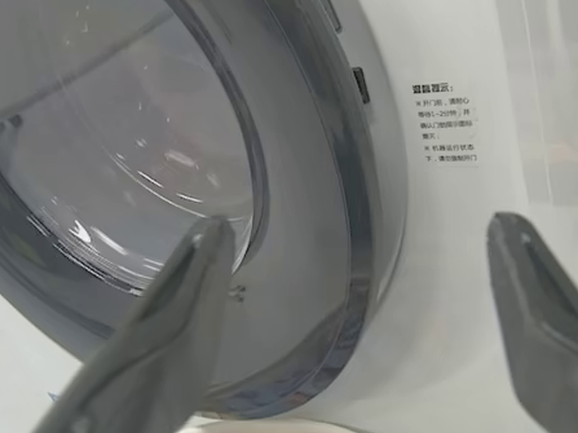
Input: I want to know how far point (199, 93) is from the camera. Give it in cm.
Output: 42.5 cm
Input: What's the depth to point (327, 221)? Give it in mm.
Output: 353 mm
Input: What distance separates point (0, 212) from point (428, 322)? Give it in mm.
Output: 391 mm
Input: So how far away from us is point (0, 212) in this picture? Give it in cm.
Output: 58.9 cm
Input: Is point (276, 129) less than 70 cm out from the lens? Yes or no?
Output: yes
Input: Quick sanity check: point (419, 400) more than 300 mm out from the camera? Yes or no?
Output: yes
